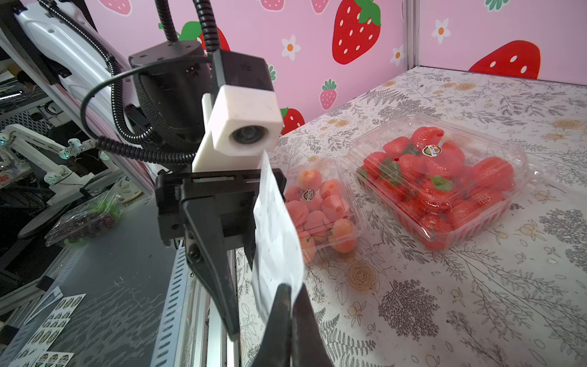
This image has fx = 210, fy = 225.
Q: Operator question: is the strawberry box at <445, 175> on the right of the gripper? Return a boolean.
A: true
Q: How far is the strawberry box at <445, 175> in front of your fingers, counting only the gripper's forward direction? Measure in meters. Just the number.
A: 0.186
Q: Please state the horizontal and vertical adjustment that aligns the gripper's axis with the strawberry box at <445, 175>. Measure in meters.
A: 0.205 to the right, 0.029 down
